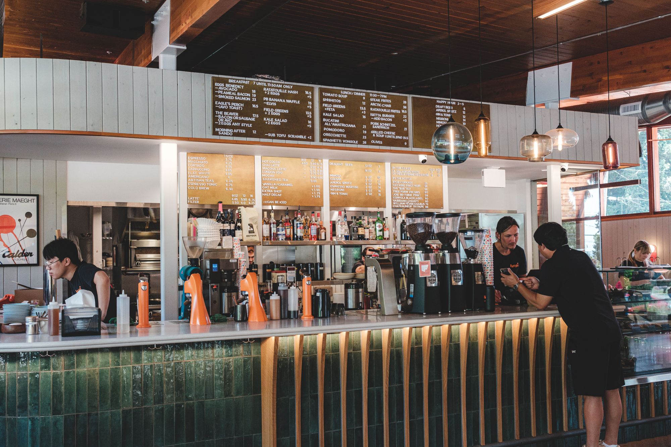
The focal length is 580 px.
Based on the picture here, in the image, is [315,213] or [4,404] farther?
[315,213]

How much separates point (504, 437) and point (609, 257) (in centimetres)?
801

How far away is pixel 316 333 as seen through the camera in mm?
3371

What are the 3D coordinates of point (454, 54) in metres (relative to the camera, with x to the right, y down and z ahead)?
(1.42, -2.01, 6.88)

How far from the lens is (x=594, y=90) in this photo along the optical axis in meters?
7.32

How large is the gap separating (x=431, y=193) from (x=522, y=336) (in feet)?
9.56

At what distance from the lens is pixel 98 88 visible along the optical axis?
14.5 feet

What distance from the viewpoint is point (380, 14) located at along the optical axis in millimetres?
5559

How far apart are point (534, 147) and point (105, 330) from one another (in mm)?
3095

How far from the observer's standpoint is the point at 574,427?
420cm

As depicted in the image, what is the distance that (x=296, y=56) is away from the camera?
6914 mm

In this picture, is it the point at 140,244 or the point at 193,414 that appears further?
the point at 140,244

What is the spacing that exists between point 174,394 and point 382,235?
3597 mm

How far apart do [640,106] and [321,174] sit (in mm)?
4815

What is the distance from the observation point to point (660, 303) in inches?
172

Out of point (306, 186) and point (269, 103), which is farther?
point (306, 186)

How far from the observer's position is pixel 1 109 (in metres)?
4.27

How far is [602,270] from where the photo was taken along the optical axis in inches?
172

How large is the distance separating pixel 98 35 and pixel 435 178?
13.2ft

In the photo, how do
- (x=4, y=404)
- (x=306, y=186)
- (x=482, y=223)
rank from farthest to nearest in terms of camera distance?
1. (x=482, y=223)
2. (x=306, y=186)
3. (x=4, y=404)

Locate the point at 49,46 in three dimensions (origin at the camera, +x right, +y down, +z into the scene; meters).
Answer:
(-3.20, -1.98, 6.47)

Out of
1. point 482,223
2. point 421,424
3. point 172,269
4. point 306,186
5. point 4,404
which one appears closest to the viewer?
point 4,404

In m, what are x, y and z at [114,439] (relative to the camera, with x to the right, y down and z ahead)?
(-1.17, 1.15, 3.08)
